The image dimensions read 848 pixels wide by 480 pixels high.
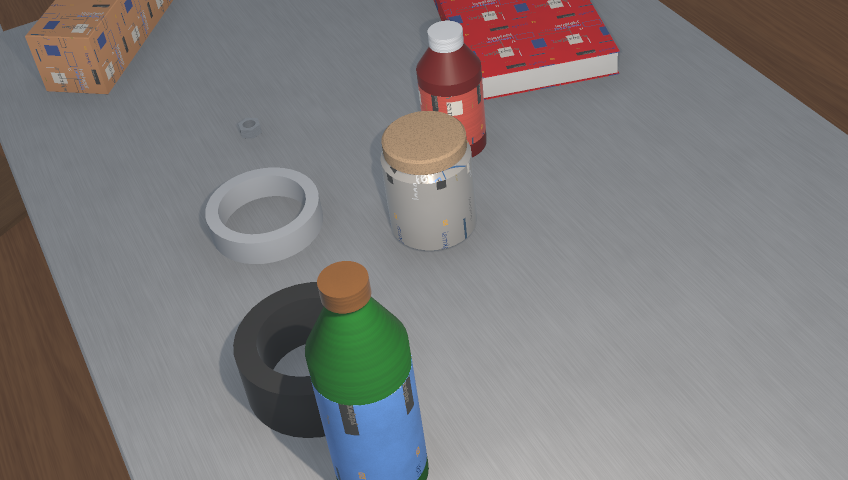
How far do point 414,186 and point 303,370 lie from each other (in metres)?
0.17

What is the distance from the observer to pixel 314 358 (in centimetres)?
66.5

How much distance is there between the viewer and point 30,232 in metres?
2.16

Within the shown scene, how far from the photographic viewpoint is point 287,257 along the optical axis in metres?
0.94

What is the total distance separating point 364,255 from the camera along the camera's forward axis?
3.049ft

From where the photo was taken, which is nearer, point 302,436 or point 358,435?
point 358,435

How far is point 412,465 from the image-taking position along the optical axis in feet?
2.39

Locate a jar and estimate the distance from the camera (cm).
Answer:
(429, 180), 86.8 cm

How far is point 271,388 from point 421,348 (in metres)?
0.13

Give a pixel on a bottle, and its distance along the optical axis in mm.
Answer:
(453,81), 950 mm

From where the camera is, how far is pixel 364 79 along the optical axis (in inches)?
43.98

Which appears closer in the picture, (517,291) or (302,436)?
(302,436)

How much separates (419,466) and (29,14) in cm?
237.4

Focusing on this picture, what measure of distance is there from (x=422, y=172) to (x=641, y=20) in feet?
1.31

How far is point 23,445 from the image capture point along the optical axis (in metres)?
1.77

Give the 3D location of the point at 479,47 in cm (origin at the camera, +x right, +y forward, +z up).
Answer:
(5.4, 109.2, 18.9)

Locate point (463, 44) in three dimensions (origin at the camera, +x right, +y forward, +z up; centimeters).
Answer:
(3.4, 95.6, 16.8)

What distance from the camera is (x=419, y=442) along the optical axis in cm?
72.8

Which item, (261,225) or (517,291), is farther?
(261,225)
